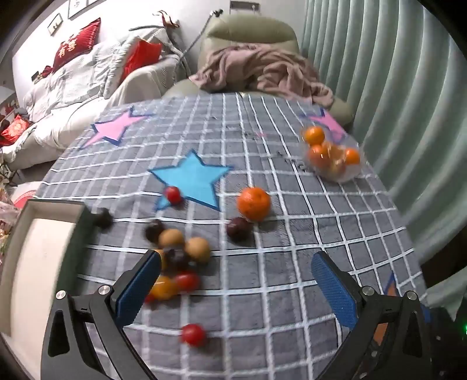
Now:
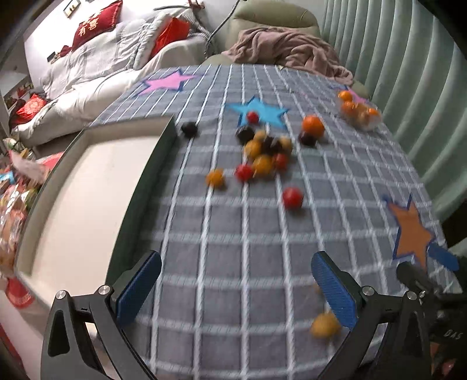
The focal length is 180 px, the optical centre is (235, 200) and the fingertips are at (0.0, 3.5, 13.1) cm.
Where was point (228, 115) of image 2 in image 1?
[148, 189]
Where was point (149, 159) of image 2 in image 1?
[63, 260]
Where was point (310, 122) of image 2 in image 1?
[248, 199]
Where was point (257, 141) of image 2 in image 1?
[162, 247]
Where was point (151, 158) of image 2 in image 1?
[64, 259]
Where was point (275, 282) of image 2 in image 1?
out of view
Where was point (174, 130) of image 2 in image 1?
[90, 217]
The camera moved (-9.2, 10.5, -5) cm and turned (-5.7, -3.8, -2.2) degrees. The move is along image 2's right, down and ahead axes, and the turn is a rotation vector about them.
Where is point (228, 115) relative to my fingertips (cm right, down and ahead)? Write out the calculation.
Match in image 1: (148, 189)
Lens distortion: too large to triangulate
Estimated depth ~ 29.2 cm
Right of the camera ~ -1.3 cm
Down from the camera ~ -14.9 cm
From the fingertips = (right, down, depth) - fingertips = (-1.3, -14.9, 29.2) - (0.0, 3.5, 13.1) = (-1.3, -18.4, 16.1) cm
Between the fingers? no
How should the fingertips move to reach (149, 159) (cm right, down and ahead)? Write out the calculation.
Match in image 1: (63, 260)
Lens distortion: too large to triangulate
Estimated depth ~ 18.2 cm
Right of the camera ~ -9.6 cm
Down from the camera ~ -4.5 cm
From the fingertips = (right, down, depth) - fingertips = (-9.6, -4.5, 18.2) - (0.0, 3.5, 13.1) = (-9.6, -8.0, 5.1) cm
Between the fingers? no
